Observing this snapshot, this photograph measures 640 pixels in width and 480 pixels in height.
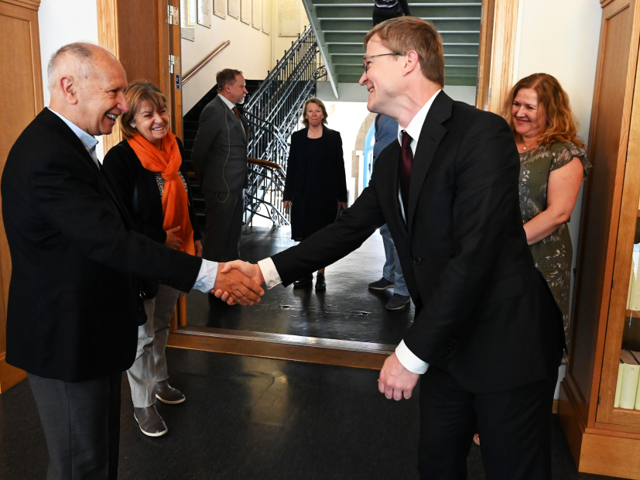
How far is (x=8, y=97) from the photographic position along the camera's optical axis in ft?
10.2

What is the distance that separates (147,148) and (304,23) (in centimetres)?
1187

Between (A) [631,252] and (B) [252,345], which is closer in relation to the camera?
(A) [631,252]

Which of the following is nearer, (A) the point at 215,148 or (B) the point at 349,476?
(B) the point at 349,476

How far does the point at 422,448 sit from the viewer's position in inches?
65.4

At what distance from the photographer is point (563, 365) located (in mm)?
3022

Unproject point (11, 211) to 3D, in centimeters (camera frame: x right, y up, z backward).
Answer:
(-84, 8, -158)

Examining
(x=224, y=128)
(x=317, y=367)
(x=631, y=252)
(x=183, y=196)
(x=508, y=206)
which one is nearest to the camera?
(x=508, y=206)

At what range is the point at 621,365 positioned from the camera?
2.53m

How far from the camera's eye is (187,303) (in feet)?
15.8

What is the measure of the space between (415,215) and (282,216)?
7585 millimetres

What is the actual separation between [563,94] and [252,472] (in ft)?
6.85

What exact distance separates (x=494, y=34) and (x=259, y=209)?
6837mm

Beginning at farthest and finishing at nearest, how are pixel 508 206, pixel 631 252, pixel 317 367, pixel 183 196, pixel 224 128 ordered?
pixel 224 128 → pixel 317 367 → pixel 183 196 → pixel 631 252 → pixel 508 206

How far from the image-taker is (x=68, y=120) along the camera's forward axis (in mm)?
1661

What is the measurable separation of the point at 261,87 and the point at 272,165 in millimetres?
2693

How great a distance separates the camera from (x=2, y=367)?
316 cm

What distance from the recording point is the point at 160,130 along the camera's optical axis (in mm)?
2720

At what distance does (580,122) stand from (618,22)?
0.51 m

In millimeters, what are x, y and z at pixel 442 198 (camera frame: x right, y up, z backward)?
(299, 101, -1428)

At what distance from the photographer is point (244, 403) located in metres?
3.06

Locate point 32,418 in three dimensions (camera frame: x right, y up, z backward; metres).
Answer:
(-1.43, -0.89, -2.87)
